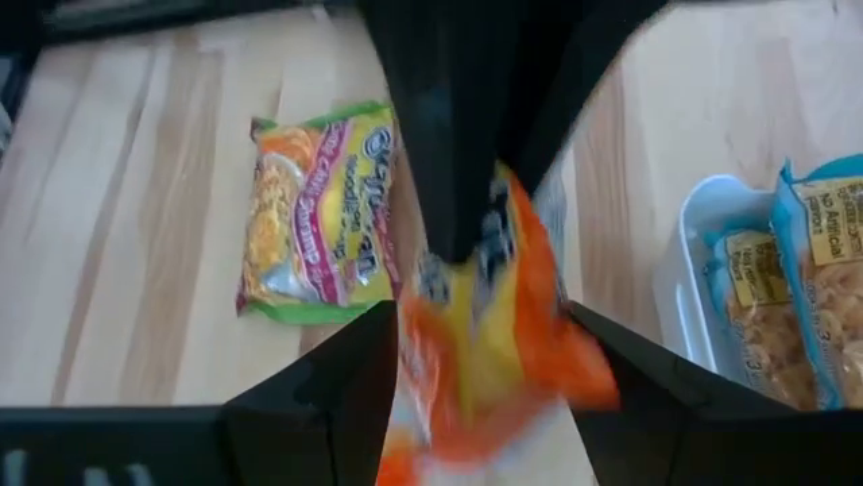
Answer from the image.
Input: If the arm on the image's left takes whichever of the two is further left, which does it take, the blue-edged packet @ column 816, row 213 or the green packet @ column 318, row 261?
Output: The green packet.
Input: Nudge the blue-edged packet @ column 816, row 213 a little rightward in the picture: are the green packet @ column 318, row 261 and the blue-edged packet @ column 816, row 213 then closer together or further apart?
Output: Further apart.
